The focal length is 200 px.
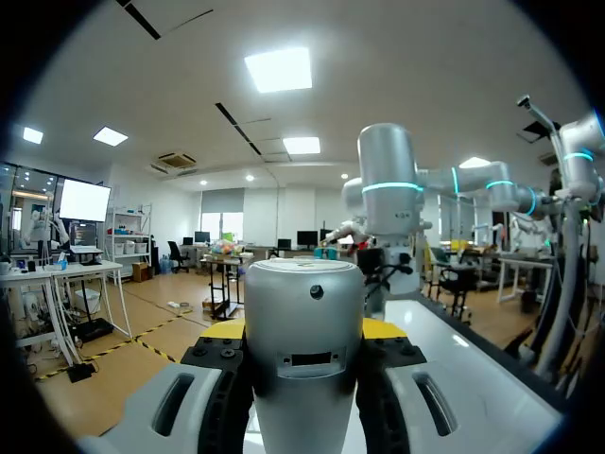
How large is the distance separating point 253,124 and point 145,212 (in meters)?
3.509

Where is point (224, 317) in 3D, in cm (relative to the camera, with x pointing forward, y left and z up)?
(215.4, 101.1, -101.8)

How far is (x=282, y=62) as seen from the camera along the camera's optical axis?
50.85 inches

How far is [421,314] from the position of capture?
56.3 cm

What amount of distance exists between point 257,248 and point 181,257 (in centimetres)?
210.5

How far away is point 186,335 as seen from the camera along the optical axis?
159.0cm

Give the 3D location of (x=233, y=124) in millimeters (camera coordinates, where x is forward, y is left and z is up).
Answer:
(2428, 1067, 1580)

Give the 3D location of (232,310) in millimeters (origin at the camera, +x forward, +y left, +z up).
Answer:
(2439, 1016, -1037)

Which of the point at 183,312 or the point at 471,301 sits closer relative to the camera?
the point at 183,312

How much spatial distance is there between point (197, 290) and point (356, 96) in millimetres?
3944

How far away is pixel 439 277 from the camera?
2.387 m

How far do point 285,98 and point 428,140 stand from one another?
2380 millimetres

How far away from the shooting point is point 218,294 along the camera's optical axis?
2.869 metres

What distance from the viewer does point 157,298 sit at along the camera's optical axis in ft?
7.856

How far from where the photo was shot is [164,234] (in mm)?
4275

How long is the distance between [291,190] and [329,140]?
6.886ft

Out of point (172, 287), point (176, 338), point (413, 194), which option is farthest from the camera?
point (172, 287)

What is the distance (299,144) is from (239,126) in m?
1.090

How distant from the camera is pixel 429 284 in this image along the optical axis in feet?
7.526

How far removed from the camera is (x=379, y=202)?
0.288 metres

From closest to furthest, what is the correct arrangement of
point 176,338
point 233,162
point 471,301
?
point 176,338
point 471,301
point 233,162

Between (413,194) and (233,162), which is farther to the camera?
(233,162)

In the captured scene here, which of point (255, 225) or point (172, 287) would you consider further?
point (255, 225)
